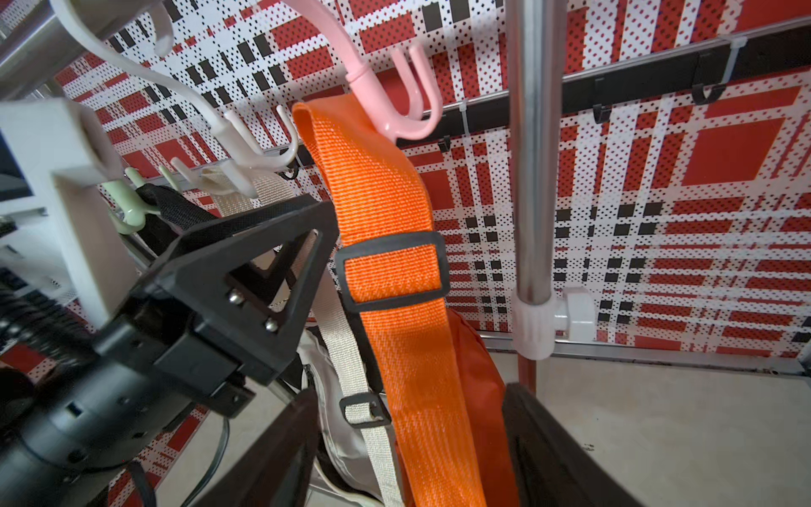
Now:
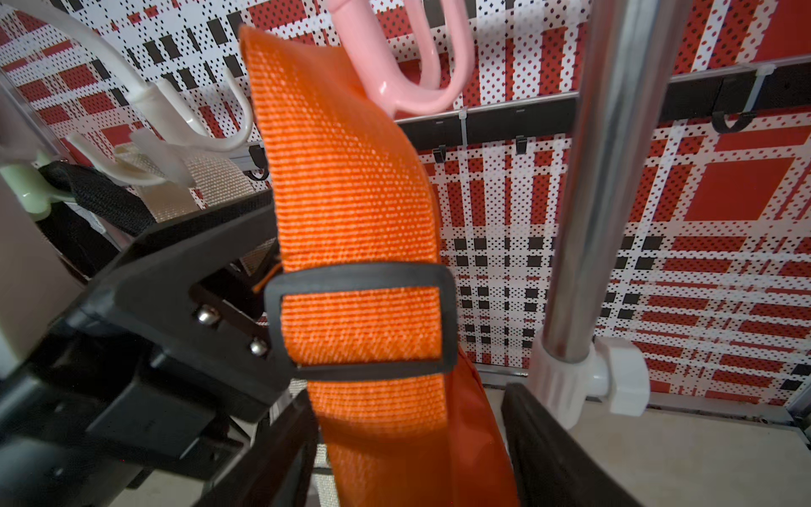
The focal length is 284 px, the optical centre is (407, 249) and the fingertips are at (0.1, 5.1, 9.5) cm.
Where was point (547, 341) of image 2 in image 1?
[520, 291]
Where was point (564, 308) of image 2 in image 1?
[527, 262]
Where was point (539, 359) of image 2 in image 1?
[515, 305]
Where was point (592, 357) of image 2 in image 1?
[553, 300]
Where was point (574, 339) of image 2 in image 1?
[536, 286]
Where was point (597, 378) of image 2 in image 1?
[558, 317]
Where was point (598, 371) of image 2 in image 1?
[559, 311]
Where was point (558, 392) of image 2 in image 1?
[530, 329]
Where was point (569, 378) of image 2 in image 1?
[535, 317]
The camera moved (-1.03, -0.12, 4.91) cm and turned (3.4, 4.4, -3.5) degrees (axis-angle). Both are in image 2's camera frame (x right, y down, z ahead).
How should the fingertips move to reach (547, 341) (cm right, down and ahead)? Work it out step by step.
In image 1: (520, 291)
Lens distortion: small
Corrected for the turn = (520, 291) rotated by (-3.4, -4.4, 3.5) degrees = (493, 313)
Shift in x = 493 - 547 = -54 px
Pixels from centre = 493 - 407 = 86 px
Depth = (focal length · move right - pixels from centre · move ahead) / shift = (284 · (-1.03) - 86 · 4.91) / (-54) = (-292.52 - 422.26) / (-54) = -714.78 / (-54) = 13.2 cm
Right of the camera ≈ 6.5 cm
Down from the camera ≈ 4.0 cm
Offset = (right, down, depth) - fingertips = (6.5, 4.0, 13.2) - (0.1, 5.1, 9.5) = (6.4, -1.1, 3.7) cm
Between the fingers? no
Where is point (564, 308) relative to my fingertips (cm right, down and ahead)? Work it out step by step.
In image 1: (527, 262)
Lens distortion: small
Corrected for the turn = (527, 262) rotated by (-3.4, -4.4, 3.5) degrees = (501, 285)
Shift in x = 501 - 564 = -63 px
Pixels from centre = 501 - 407 = 94 px
Depth = (focal length · move right - pixels from centre · move ahead) / shift = (284 · (-1.03) - 94 · 4.91) / (-63) = (-292.52 - 461.54) / (-63) = -754.06 / (-63) = 12.0 cm
Right of the camera ≈ 6.6 cm
Down from the camera ≈ 2.3 cm
Offset = (right, down, depth) - fingertips = (6.6, 2.3, 12.0) - (0.1, 5.1, 9.5) = (6.5, -2.8, 2.5) cm
Between the fingers? no
